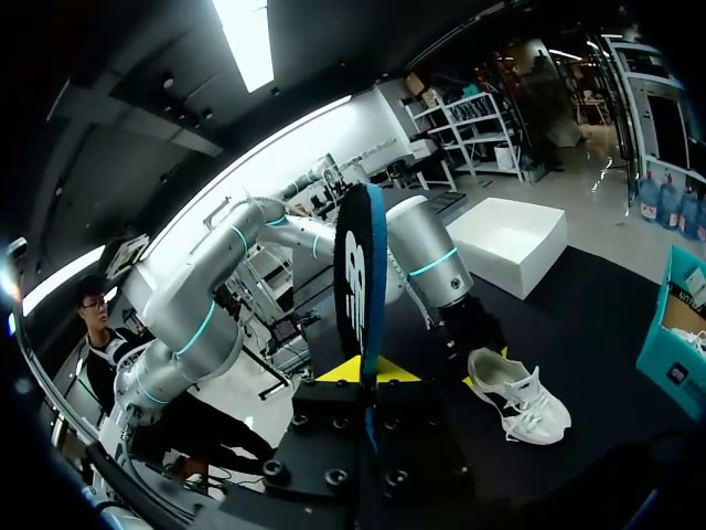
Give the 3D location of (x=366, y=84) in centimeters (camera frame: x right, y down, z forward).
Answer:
(-6.0, -394.4, 371.9)

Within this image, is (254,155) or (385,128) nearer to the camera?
(254,155)

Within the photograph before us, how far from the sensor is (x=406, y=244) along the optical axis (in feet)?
1.227

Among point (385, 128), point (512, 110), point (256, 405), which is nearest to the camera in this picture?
point (256, 405)

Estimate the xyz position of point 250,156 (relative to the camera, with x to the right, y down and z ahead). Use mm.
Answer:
(-2285, -2223, 3646)

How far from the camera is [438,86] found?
9.130ft

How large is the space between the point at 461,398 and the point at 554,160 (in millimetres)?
4102

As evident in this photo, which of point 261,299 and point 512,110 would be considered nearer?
point 261,299

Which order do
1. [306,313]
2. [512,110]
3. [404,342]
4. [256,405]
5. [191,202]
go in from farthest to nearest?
[191,202] > [512,110] > [256,405] > [306,313] > [404,342]

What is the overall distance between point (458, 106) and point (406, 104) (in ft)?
5.121

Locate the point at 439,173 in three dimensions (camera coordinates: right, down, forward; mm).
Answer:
(1236, -1727, 3714)

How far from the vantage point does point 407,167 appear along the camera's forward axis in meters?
3.292

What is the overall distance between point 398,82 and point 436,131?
1475 millimetres

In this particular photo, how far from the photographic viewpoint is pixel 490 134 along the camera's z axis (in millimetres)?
3048

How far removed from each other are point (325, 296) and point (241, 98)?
12.742ft

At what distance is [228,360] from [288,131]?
15.180 ft

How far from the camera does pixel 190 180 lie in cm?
335.6

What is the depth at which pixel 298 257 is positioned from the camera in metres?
2.086

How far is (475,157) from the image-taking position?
3.726 meters

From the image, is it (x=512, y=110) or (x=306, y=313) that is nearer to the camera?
(x=306, y=313)

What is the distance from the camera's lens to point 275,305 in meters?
2.049

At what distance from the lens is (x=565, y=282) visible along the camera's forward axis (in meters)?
0.506

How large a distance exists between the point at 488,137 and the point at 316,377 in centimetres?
397.2
